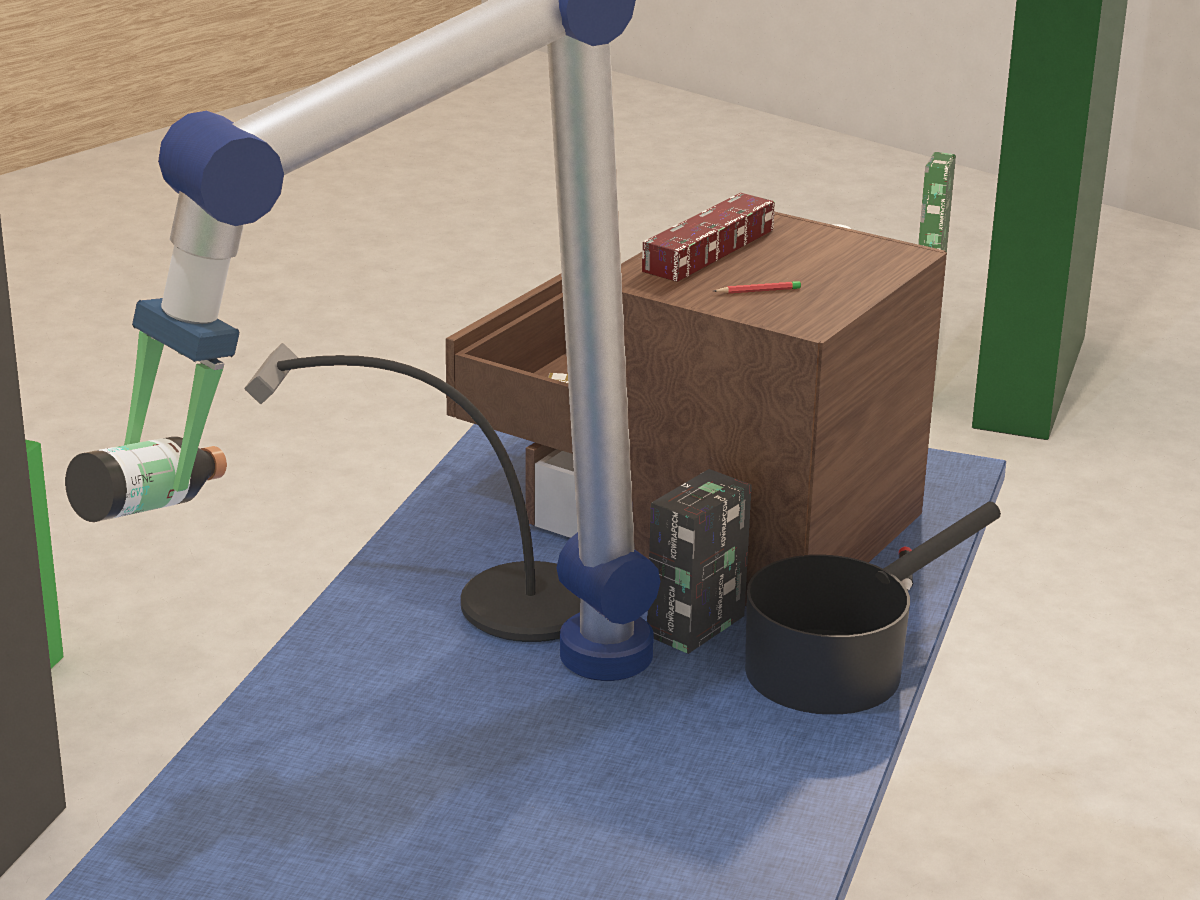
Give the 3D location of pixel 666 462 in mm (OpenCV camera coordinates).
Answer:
(74, 14, 2438)

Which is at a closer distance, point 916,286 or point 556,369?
point 916,286

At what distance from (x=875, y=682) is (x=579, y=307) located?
503 mm

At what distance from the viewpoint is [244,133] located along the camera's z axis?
180.6 centimetres

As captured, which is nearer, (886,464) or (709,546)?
(709,546)

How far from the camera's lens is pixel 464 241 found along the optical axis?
5489 mm

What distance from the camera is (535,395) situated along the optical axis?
8.270ft

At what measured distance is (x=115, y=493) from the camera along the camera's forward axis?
1861 mm

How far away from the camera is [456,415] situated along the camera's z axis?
2.599 meters

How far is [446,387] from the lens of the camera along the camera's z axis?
2.335 meters

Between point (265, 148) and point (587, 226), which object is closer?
point (265, 148)

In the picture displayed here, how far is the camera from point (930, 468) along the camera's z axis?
2765 mm

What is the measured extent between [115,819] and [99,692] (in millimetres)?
361

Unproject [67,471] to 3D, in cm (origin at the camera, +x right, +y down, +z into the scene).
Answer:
(-45.8, 1.9, 188.9)

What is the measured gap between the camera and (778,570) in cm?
235.6

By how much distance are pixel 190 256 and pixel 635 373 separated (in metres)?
0.694

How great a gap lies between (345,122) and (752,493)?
728 mm
